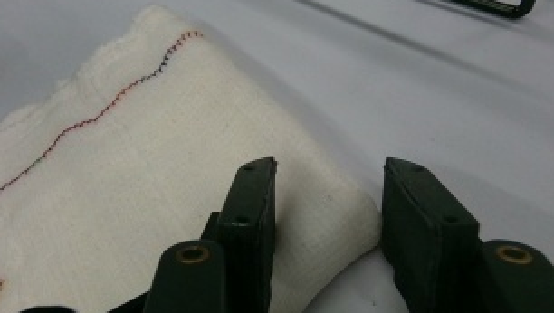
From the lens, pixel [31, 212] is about 137 millimeters away.
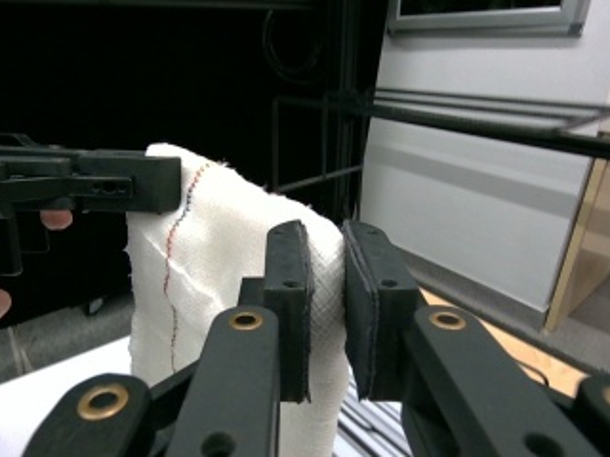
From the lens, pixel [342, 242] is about 93 millimeters away.
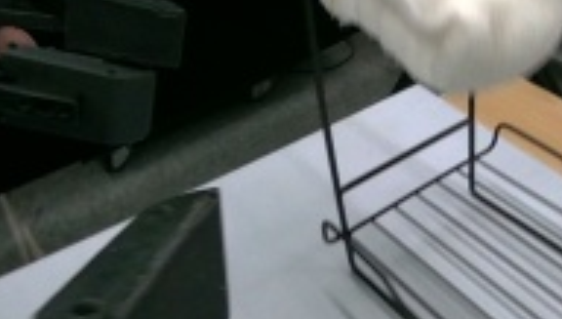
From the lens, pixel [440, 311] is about 358 millimeters away.
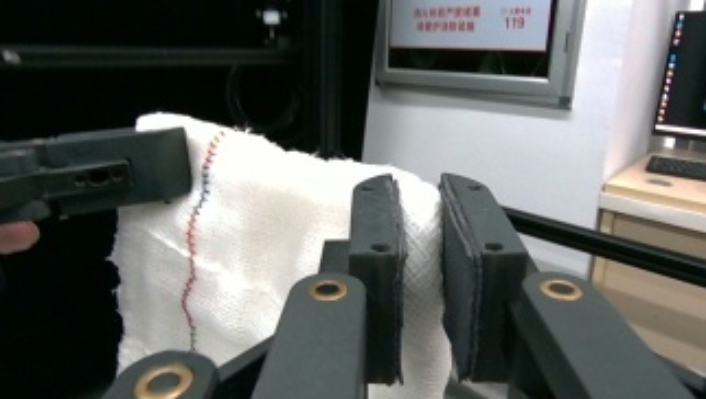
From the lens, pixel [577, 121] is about 1138 millimeters away.
